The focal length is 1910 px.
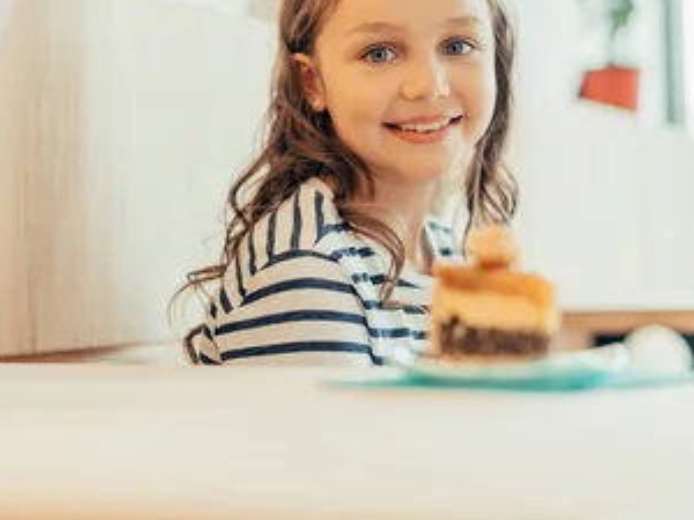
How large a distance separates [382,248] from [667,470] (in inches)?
39.2

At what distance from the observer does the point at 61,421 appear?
910 millimetres

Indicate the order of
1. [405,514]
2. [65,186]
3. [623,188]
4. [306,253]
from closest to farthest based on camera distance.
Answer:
[405,514]
[306,253]
[65,186]
[623,188]

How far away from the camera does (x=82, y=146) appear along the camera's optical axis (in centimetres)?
183

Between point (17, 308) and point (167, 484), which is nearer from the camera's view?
point (167, 484)

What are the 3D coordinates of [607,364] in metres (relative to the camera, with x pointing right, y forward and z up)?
(0.16, 1.17, -0.06)

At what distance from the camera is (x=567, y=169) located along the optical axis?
364 cm

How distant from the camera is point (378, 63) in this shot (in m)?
1.77

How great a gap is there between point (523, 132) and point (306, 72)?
1.47 meters

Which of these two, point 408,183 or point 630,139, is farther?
point 630,139

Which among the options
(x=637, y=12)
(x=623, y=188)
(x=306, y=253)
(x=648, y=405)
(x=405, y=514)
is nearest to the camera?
(x=405, y=514)

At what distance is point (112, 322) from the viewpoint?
190cm

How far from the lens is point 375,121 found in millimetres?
1752

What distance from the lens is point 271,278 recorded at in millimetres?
1533

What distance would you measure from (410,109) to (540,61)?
299 centimetres

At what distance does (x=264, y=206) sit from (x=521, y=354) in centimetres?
61

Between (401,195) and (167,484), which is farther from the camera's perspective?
(401,195)

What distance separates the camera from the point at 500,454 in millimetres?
753

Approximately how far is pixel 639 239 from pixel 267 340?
2863mm

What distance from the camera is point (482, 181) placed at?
205 centimetres

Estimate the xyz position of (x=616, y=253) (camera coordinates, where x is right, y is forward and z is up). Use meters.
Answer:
(0.57, 4.03, 0.01)

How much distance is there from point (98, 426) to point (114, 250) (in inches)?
40.7

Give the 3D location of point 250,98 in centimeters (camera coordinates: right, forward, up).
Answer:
(-11, 217, 18)
